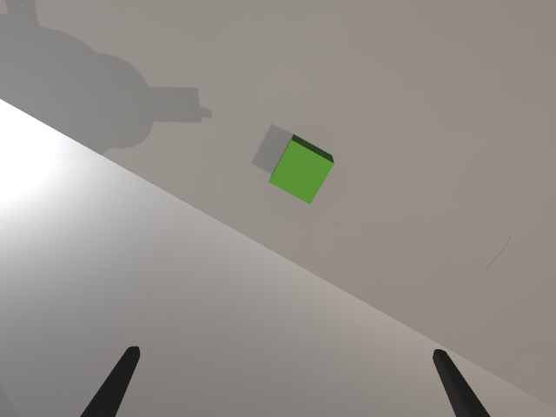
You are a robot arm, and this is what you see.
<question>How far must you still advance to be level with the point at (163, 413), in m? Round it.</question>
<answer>0.17 m.</answer>
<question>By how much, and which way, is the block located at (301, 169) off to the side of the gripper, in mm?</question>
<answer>Right by 10 mm.</answer>
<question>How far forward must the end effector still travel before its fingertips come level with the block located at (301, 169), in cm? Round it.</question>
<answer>17 cm.</answer>
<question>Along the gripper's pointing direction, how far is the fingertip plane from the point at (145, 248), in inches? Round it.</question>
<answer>8 in.</answer>
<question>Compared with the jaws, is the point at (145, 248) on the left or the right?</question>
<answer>Left.</answer>
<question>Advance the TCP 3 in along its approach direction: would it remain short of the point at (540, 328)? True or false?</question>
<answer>True.</answer>
